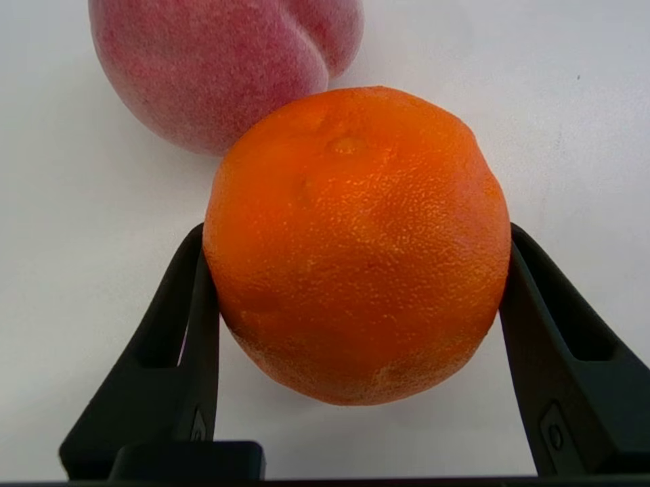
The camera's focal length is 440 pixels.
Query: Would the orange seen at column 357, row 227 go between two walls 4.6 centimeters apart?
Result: Nope.
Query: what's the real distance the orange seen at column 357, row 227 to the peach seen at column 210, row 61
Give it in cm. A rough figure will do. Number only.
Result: 5
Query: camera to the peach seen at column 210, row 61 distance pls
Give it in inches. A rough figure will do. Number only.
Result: 4
